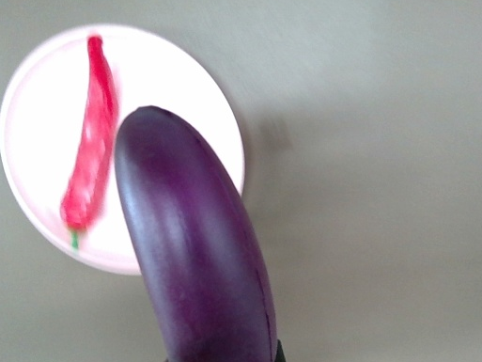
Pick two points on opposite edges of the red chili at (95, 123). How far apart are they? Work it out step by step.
Real span ≈ 15.0 cm
Endpoints: (77, 234), (106, 59)
Span in the image = √((106 - 77)² + (234 - 59)²) = 177 px
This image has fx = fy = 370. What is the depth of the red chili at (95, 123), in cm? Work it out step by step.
Distance from the camera = focal length · real span / span in the image = 370 · 15.0 / 177 = 31.4 cm
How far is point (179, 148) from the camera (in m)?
0.095
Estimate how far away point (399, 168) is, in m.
0.320
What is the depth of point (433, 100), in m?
0.301
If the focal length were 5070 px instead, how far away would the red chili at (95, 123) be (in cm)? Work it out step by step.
Distance from the camera = focal length · real span / span in the image = 5070 · 15.0 / 177 = 429.7 cm
